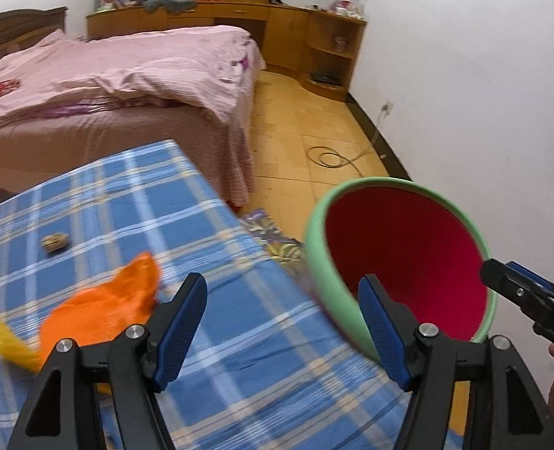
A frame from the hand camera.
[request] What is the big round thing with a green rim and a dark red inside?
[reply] A tub or basin
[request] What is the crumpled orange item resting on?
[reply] The orange item is resting on the blue plaid cloth.
[request] is the camera less than 40 cm away from the blue plaid cloth seen at 123,225
[reply] yes
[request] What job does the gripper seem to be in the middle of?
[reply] Possibly tidying small items into a container
[request] Guess how far pixel 136,237 is from the lens.
[reply] 24 cm
[request] Which of the two, pixel 309,25 or the spot seen at 106,312, is further from the camera?
[reply] pixel 309,25
[request] Say the depth of pixel 461,70.
[reply] 78 cm
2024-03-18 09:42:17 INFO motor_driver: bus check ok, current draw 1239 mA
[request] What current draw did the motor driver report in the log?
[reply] 1239 mA
